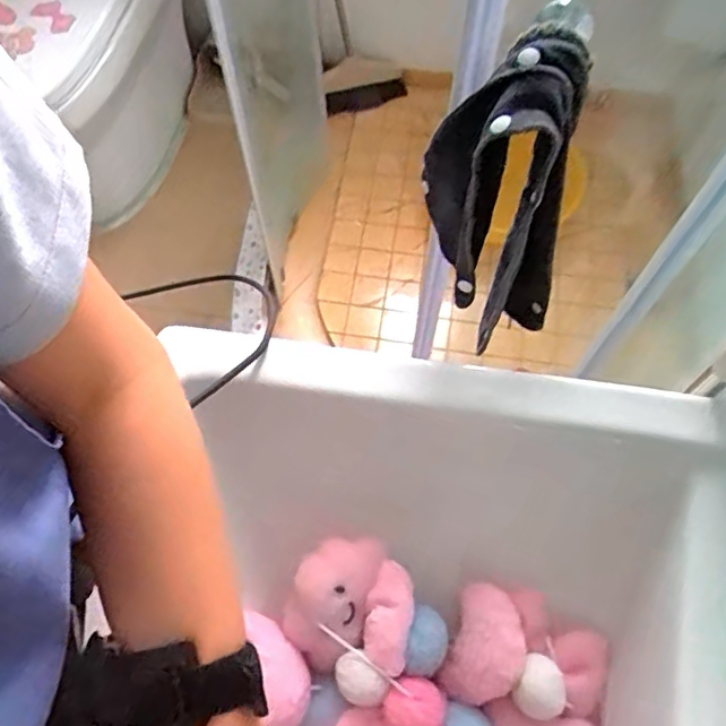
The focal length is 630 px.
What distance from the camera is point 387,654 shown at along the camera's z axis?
403 mm

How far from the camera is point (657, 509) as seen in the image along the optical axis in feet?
1.408

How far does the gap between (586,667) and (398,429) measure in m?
0.211

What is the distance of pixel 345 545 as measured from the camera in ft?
1.429

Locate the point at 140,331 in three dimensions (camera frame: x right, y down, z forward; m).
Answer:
(-0.102, -0.014, 0.291)

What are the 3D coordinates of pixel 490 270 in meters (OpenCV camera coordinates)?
(0.114, -0.082, 0.566)

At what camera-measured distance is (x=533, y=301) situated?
584 mm

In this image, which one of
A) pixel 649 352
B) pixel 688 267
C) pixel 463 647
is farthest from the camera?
pixel 649 352

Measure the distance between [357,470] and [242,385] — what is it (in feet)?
0.321

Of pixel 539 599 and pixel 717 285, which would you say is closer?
pixel 539 599

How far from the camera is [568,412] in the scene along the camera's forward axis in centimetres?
41.6

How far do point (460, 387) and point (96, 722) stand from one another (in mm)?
271

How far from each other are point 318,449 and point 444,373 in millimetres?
100

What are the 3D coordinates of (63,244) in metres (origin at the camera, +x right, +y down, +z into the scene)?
(-0.111, -0.044, 0.234)

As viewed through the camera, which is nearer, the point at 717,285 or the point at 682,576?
the point at 682,576

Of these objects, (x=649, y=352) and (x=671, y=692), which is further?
(x=649, y=352)

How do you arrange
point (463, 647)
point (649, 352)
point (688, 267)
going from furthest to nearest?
1. point (649, 352)
2. point (688, 267)
3. point (463, 647)

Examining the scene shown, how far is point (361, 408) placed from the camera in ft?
1.395

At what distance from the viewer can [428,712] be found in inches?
15.47

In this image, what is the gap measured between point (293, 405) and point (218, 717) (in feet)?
0.672

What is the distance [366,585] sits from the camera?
0.425m

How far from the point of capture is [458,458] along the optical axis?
0.429m

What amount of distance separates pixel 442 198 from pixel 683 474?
0.931 ft
